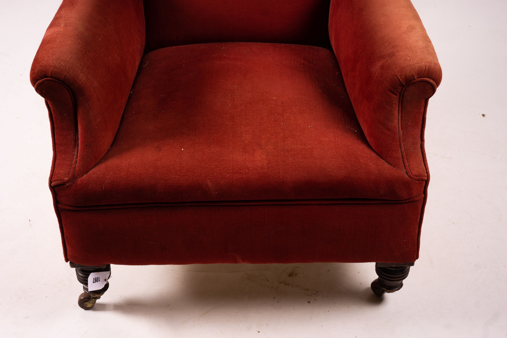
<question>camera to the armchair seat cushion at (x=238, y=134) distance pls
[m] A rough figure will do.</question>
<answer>1.28 metres</answer>
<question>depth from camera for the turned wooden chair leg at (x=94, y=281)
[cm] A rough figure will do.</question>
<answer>134 centimetres</answer>
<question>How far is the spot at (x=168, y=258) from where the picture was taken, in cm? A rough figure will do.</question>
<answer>129 centimetres</answer>
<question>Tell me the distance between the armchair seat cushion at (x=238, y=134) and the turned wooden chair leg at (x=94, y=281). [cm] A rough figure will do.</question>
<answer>37 centimetres</answer>
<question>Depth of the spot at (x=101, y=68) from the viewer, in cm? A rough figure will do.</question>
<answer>126 centimetres</answer>
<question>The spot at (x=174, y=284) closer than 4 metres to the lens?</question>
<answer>Yes</answer>
